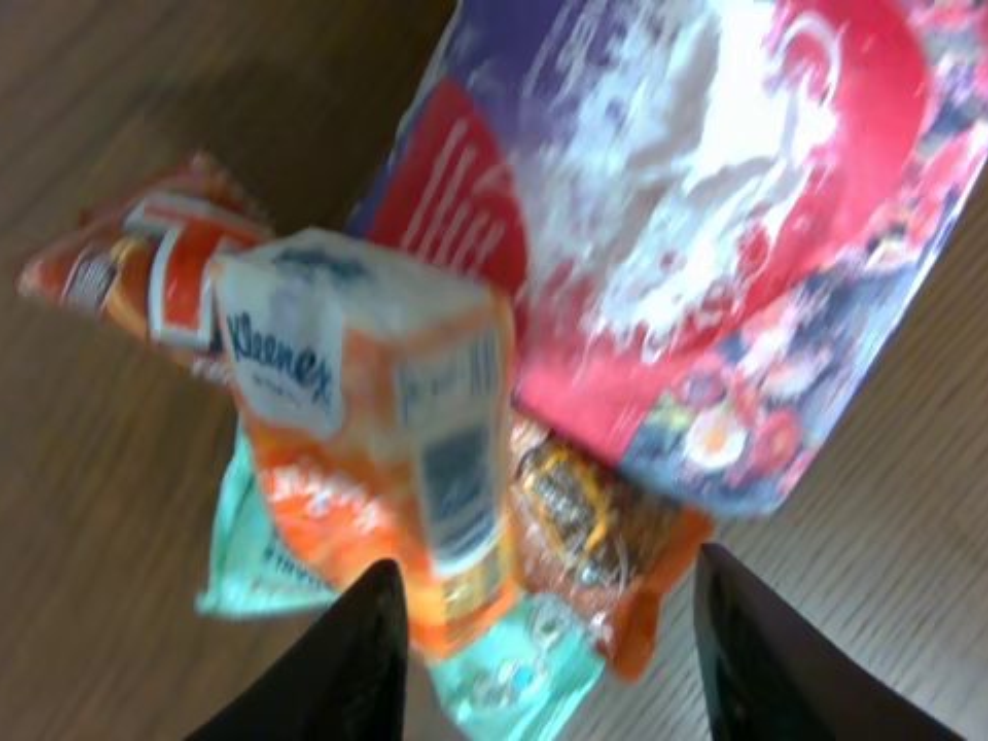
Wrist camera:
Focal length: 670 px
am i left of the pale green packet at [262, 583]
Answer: No
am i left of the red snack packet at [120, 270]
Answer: No
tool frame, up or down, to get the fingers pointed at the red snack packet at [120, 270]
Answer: Up
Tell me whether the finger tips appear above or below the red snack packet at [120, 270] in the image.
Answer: Below
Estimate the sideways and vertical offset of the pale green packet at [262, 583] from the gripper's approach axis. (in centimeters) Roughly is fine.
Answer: 7 centimeters left, 5 centimeters down
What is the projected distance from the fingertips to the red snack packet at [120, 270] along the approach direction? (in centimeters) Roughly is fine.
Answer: Approximately 6 centimeters
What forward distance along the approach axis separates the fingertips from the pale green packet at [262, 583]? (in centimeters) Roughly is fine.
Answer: Approximately 6 centimeters
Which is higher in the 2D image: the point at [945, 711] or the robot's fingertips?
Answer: The robot's fingertips
